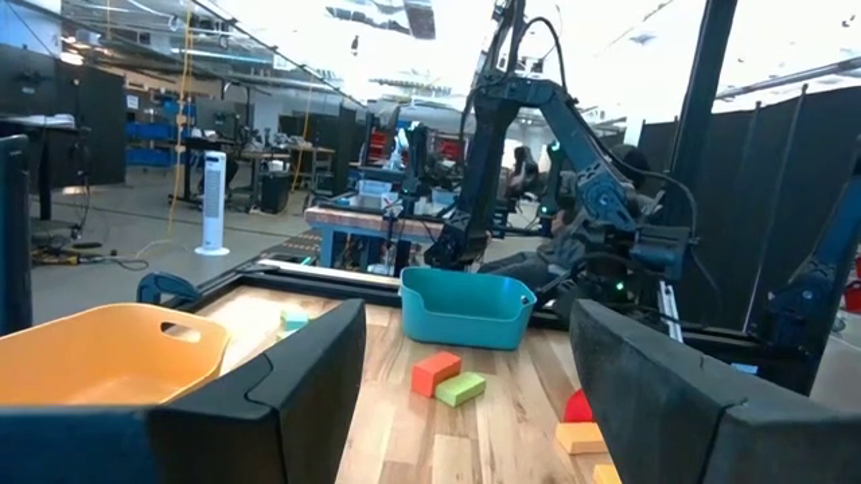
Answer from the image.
If the orange bin at 124,354 were pushed sideways toward the image's middle, would it go right or left?
Right
Pushing the orange bin at 124,354 from its right side in the image, would it travel toward the middle or the edge of the photo?
The edge
